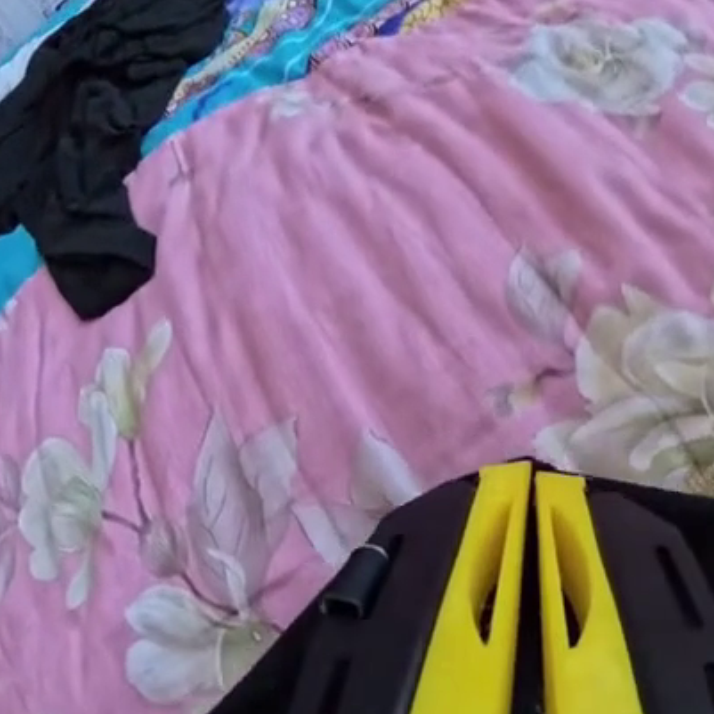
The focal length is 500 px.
Question: Which of these two is further from the camera: the surface at (216, 228), the surface at (376, 490)?
Answer: the surface at (216, 228)

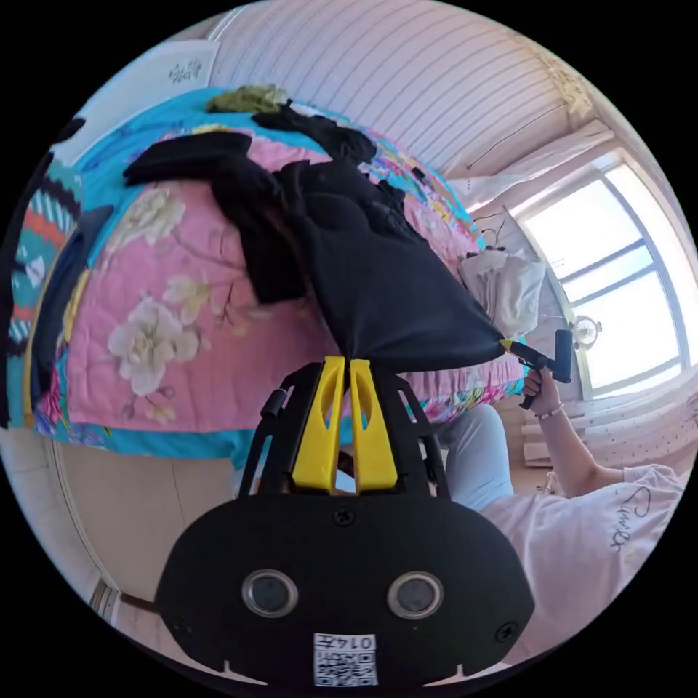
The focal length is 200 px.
Question: Which of these two is further from the camera: the surface at (230, 449), the surface at (504, 408)?
Answer: the surface at (504, 408)

